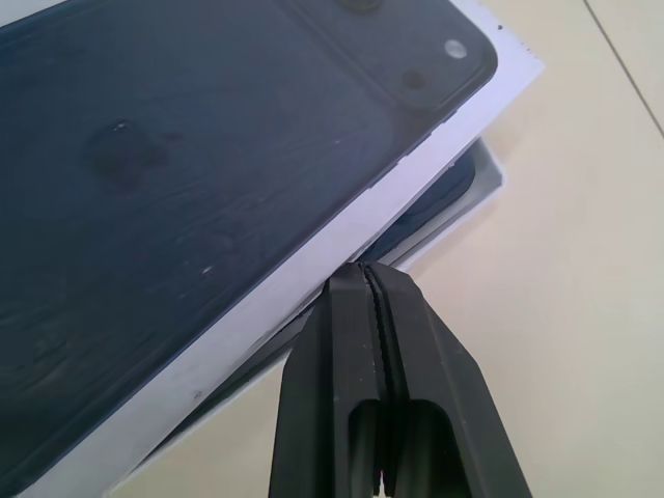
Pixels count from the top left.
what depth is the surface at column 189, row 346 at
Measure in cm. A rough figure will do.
8 centimeters

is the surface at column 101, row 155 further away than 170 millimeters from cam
Nope

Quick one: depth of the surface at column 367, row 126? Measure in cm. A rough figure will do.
10 centimeters

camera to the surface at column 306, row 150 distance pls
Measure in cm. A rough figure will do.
10 centimeters

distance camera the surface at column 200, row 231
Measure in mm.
91 millimeters

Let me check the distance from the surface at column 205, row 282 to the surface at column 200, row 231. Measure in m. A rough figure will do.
0.01 meters

